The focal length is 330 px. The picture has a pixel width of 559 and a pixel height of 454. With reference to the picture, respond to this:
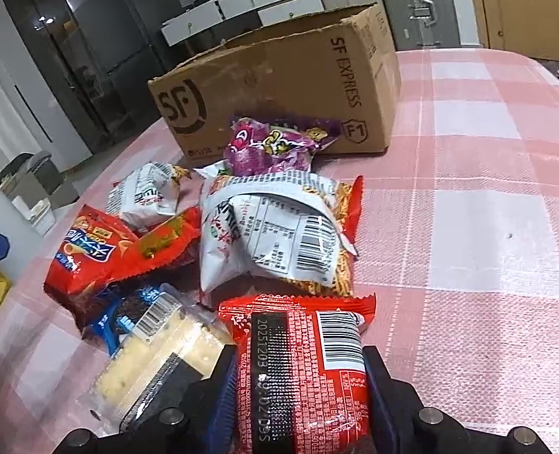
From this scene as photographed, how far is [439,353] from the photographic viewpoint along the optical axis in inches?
5.03

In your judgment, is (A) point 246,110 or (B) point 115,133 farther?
(B) point 115,133

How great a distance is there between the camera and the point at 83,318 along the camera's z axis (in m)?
0.199

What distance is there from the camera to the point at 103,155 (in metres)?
3.118

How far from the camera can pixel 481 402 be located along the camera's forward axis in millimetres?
103

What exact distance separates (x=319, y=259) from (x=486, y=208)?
119 mm

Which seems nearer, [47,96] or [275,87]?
[275,87]

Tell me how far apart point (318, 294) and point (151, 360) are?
0.294ft

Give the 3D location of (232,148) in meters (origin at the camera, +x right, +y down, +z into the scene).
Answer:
(-0.037, -0.062, 0.250)

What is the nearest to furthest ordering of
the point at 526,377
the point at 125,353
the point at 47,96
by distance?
the point at 526,377 → the point at 125,353 → the point at 47,96

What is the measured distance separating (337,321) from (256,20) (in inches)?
90.58

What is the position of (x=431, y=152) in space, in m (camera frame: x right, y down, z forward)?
(0.122, -0.065, 0.244)

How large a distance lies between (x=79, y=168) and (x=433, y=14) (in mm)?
3811

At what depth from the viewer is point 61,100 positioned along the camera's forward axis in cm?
275.9

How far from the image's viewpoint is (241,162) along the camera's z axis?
246 millimetres

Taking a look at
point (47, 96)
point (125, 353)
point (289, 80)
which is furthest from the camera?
point (47, 96)

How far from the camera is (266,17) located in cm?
174.8

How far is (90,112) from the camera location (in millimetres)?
2864

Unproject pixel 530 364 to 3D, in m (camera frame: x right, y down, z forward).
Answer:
(0.112, 0.057, 0.104)

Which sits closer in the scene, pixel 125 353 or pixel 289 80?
pixel 125 353

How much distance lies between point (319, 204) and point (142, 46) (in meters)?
2.616

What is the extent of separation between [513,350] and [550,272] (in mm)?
55

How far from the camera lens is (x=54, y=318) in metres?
0.273
